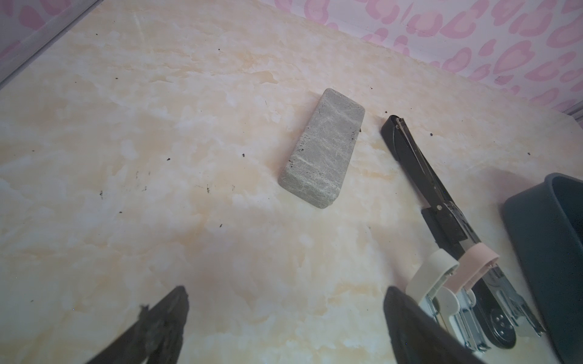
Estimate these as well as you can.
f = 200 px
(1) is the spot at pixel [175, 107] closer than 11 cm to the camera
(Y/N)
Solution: N
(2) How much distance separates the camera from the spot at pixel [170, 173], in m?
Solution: 0.22 m
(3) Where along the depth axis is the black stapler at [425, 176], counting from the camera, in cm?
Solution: 27 cm
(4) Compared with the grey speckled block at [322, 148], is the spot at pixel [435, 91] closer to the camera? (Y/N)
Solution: N
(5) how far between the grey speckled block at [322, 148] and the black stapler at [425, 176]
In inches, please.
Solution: 6 in
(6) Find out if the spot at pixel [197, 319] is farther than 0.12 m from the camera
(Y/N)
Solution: Y
